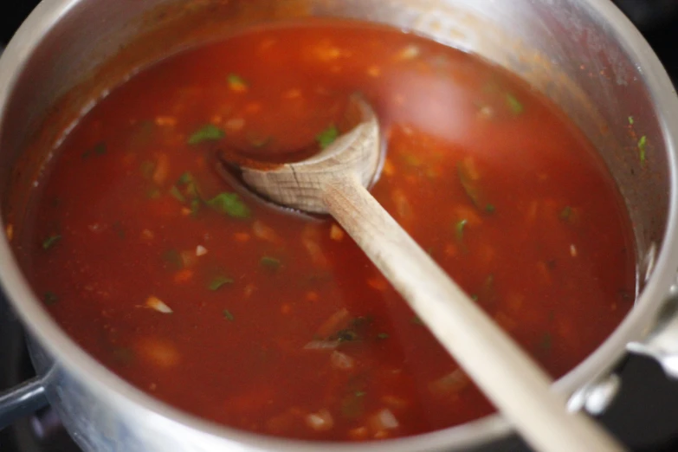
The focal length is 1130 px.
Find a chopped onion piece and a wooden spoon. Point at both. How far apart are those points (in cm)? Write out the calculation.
Chopped onion piece: pixel (449, 383), depth ≈ 33.4 cm
Wooden spoon: pixel (426, 286), depth ≈ 29.7 cm
Offset in the image plane ≈ 3.2 cm
Depth offset = 33.4 - 29.7 = 3.7 cm
Total distance = √(offset in the image plane² + depth offset²) = √(3.2² + 3.7²) = 4.9 cm
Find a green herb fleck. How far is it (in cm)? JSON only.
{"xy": [471, 184], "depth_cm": 38.2}
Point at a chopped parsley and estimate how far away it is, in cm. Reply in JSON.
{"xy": [229, 205], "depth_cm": 37.2}
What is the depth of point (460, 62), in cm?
42.9
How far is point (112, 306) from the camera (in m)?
0.346
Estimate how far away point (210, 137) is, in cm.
39.1
